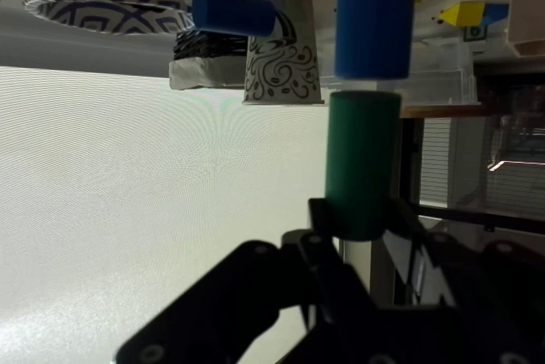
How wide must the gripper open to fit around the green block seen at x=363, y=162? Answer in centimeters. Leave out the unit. 2.6
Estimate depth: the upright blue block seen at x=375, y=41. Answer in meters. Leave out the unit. 0.133
